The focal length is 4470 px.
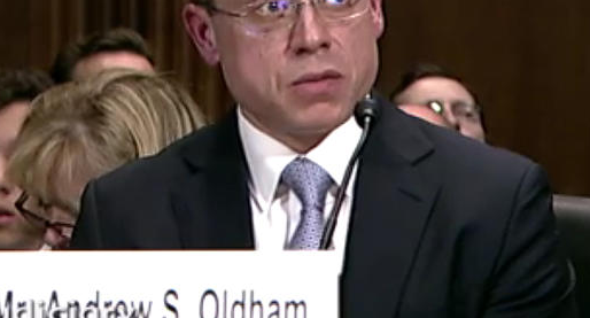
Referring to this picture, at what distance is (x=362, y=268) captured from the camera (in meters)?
5.82

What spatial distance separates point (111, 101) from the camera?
7250 mm

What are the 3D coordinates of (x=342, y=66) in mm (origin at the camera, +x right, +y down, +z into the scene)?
(64, -124, 5968)

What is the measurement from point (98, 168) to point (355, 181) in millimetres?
1104

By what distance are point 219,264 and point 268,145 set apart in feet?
5.79

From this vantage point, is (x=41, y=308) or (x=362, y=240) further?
(x=362, y=240)

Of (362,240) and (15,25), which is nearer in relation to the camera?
(362,240)

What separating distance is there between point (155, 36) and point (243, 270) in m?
7.37

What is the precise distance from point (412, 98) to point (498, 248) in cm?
490

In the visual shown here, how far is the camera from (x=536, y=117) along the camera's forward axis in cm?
1204

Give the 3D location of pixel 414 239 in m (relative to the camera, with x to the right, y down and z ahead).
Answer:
(0.16, 0.11, 5.86)

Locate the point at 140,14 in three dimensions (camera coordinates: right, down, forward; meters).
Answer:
(-0.41, -0.38, 11.86)

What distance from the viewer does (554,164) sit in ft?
39.5

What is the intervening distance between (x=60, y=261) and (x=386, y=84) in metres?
7.55

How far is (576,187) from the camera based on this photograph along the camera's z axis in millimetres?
12000

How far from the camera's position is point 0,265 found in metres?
4.49

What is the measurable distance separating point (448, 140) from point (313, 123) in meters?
0.26

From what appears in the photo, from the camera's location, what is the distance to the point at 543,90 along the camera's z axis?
12054mm

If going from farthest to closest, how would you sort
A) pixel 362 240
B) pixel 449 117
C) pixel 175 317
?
1. pixel 449 117
2. pixel 362 240
3. pixel 175 317

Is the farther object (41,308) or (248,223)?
(248,223)

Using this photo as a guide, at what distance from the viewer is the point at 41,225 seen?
25.0ft

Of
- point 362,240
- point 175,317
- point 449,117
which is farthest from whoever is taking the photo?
point 449,117

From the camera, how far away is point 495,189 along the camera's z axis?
593 centimetres
